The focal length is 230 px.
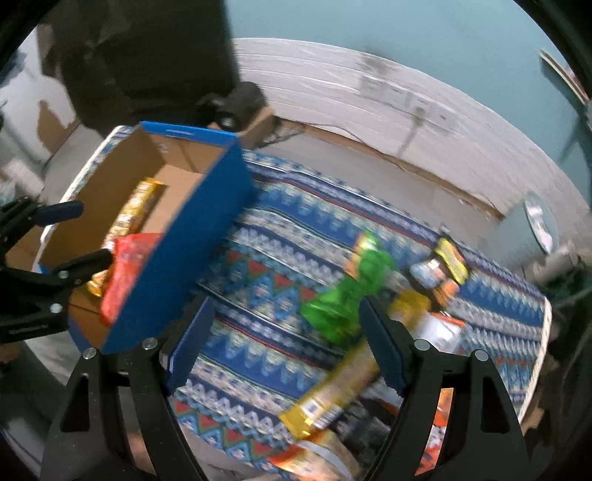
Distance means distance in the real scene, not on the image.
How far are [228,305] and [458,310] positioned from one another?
0.324m

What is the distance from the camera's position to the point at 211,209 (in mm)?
254

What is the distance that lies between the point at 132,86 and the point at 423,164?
103.4cm

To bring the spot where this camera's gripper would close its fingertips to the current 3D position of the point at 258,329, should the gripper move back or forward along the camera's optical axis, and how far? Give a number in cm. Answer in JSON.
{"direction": "forward", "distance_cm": 12.6}

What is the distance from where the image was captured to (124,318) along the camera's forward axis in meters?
0.168

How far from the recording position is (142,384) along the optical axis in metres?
0.050

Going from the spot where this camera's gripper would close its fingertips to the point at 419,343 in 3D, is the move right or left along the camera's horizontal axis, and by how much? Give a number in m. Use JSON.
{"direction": "right", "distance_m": 0.050}

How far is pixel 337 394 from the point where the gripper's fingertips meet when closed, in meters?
0.149

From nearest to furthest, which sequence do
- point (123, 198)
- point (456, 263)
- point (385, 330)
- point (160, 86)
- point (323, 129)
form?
point (385, 330) < point (456, 263) < point (123, 198) < point (160, 86) < point (323, 129)

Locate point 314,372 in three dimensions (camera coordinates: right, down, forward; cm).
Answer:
(3.3, 15.9, 24.0)

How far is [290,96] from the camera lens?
78.4 centimetres

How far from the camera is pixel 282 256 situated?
0.286 metres

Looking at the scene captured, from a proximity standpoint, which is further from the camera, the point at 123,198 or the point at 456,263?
the point at 123,198

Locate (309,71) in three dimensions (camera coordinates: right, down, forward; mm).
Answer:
(80, -595, 648)

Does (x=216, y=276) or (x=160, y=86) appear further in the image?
(x=160, y=86)

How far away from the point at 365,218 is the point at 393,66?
22.58 inches

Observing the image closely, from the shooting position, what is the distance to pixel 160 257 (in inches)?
7.72

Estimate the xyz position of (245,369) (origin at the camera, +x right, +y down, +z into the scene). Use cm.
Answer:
(-4.9, 15.2, 23.5)

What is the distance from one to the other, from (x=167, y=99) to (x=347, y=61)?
0.596m

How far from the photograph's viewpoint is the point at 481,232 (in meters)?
0.684

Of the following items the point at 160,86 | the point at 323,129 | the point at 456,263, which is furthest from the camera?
the point at 323,129

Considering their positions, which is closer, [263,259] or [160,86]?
[263,259]

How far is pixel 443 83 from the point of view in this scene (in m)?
0.436

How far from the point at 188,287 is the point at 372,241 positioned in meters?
0.235

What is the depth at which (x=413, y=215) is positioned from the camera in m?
0.295

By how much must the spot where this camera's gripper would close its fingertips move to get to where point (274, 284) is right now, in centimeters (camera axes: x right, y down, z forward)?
(-1.5, 1.8, 14.5)

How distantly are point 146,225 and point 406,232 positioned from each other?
412 mm
